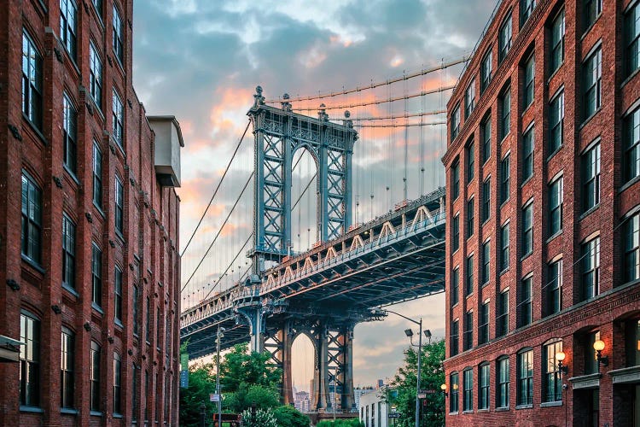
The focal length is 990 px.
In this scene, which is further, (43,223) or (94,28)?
(94,28)

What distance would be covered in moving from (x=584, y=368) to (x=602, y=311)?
11.1 ft

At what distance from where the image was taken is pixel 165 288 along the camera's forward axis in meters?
50.2

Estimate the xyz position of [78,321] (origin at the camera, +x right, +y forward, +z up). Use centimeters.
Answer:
(-672, 2756, -301)

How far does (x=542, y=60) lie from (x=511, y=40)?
21.1 feet

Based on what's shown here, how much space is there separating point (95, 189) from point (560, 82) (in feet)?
54.0

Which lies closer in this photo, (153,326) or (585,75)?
(585,75)

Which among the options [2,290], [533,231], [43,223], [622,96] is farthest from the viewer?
[533,231]

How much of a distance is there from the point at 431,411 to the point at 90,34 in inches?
1636

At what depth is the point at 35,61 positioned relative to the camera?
76.9 feet

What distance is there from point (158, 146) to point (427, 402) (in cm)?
2378

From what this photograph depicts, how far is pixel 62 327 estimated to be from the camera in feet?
85.9

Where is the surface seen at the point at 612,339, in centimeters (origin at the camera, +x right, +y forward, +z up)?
(820, 2777, -353)

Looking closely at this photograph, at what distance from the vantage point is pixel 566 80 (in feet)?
110

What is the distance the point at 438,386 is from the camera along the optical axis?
6531 centimetres

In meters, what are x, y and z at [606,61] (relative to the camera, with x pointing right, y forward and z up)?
(8.49, 29.34, 4.52)

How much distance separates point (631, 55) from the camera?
27984 mm

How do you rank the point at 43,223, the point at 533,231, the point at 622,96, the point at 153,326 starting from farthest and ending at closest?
the point at 153,326
the point at 533,231
the point at 622,96
the point at 43,223

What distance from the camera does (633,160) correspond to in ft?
90.2

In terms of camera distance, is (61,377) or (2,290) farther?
(61,377)

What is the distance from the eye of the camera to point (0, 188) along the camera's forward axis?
65.4 ft

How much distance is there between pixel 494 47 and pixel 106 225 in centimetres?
2204

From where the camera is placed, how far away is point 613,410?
27.8 metres
